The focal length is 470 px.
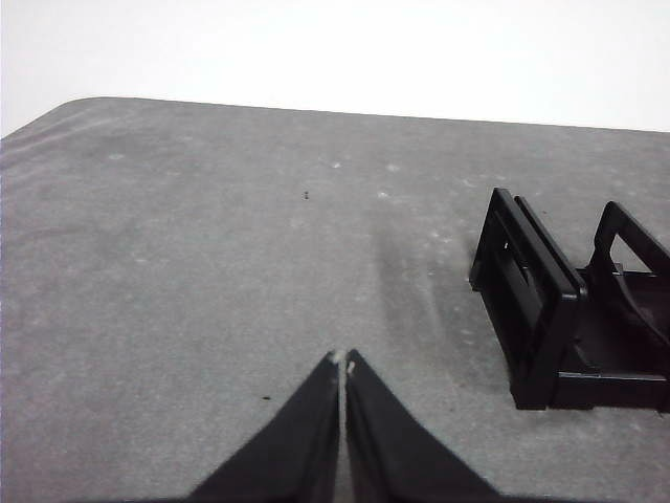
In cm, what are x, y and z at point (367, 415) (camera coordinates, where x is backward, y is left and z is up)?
(-8.9, -0.5, -3.1)

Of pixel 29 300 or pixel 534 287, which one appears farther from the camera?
pixel 29 300

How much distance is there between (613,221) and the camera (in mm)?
314

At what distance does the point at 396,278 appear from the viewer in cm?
36.2

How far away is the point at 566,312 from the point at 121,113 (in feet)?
2.014

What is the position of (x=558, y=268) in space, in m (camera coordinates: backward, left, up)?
(-0.239, -0.108, -0.008)

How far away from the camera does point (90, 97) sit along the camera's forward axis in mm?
690

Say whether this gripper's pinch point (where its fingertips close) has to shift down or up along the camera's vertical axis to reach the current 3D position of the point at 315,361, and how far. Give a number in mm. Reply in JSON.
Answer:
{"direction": "down", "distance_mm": 36}

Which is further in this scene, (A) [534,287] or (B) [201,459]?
(A) [534,287]

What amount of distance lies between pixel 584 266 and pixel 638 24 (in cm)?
43.7

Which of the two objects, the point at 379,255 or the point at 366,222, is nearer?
the point at 379,255

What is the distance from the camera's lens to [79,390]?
257 mm

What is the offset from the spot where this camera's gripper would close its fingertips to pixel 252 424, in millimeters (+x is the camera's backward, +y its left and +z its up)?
(-122, 47, -59)

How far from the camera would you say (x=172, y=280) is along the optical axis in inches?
13.48

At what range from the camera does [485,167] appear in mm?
562

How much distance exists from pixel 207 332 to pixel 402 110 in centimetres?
50.4

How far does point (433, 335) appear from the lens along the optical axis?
31.1 centimetres

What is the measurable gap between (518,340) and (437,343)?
50 millimetres

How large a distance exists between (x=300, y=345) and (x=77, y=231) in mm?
225

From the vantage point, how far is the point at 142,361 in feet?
0.908

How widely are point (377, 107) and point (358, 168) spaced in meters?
0.200

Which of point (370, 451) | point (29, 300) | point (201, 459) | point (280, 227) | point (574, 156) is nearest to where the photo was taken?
point (370, 451)

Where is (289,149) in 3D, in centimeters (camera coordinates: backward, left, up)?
(-57.2, 6.4, 12.4)

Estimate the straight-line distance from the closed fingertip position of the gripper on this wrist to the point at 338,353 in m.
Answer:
0.171

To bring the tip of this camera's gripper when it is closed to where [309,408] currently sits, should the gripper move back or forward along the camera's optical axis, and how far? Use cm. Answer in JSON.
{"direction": "back", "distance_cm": 3.1}

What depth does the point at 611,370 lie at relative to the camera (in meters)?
0.292

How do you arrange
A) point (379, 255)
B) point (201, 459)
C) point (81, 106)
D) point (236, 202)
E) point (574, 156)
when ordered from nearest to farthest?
point (201, 459)
point (379, 255)
point (236, 202)
point (574, 156)
point (81, 106)
